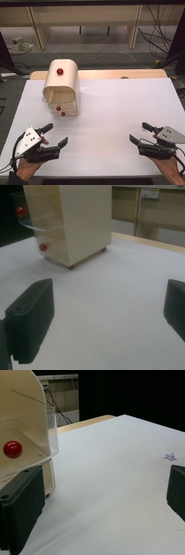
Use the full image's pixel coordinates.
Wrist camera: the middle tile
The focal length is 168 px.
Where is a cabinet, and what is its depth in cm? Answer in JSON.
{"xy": [81, 219], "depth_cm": 35.4}
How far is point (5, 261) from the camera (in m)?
0.446
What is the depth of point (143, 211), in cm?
174.2
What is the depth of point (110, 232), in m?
0.447
